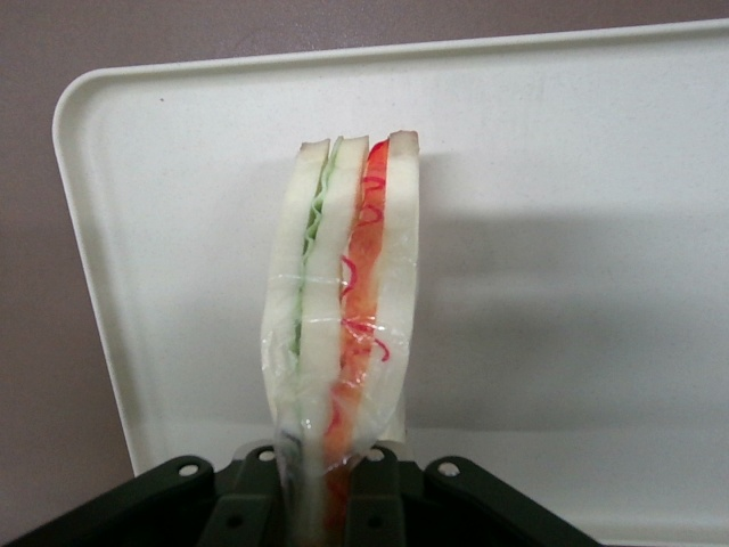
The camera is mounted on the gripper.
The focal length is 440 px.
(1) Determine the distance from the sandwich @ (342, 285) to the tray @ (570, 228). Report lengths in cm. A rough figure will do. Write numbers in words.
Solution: fourteen centimetres
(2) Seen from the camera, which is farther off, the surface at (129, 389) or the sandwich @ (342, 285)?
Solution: the surface at (129, 389)
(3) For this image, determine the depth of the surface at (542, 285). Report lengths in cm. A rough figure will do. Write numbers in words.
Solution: twenty-two centimetres
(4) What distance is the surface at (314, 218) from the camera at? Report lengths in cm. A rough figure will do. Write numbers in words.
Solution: fifteen centimetres
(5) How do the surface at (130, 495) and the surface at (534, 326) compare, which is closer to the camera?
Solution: the surface at (130, 495)
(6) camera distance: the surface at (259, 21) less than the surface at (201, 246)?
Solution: yes
